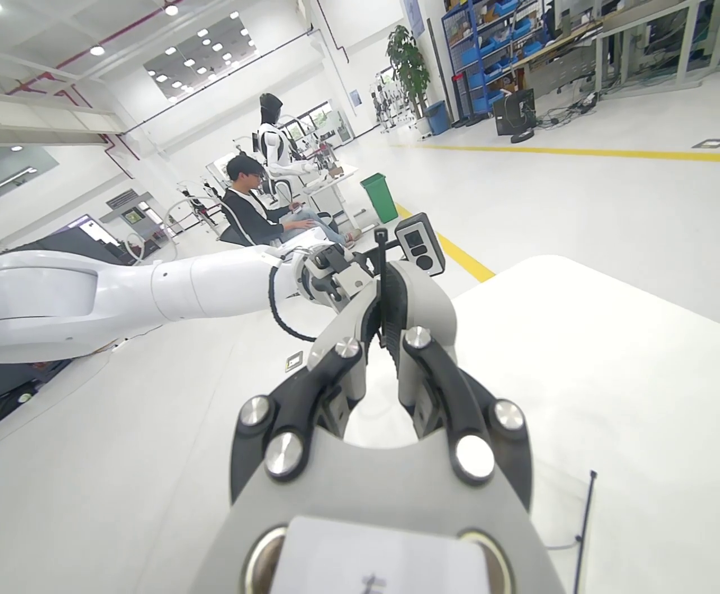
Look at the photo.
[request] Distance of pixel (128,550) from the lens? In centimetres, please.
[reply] Roughly 111.7 cm from the viewpoint.
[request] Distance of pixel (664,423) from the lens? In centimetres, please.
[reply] Roughly 25.4 cm from the viewpoint.
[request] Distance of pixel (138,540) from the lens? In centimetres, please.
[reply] Roughly 113.5 cm from the viewpoint.
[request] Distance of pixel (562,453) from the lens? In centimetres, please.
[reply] Roughly 26.8 cm from the viewpoint.
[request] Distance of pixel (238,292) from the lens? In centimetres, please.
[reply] Roughly 32.0 cm from the viewpoint.
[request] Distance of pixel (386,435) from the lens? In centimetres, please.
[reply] Roughly 35.6 cm from the viewpoint.
